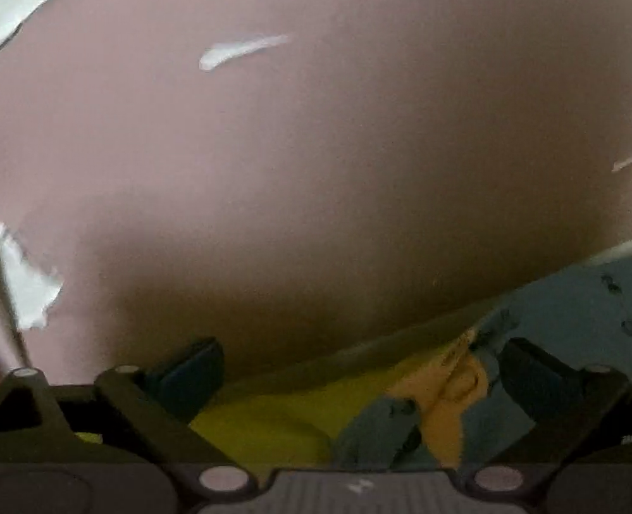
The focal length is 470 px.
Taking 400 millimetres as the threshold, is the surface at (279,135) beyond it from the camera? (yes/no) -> No
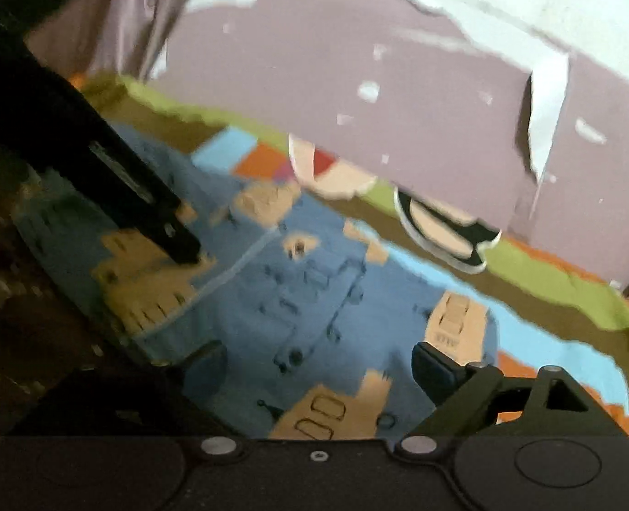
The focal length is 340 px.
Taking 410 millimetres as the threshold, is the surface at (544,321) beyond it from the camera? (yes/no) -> No
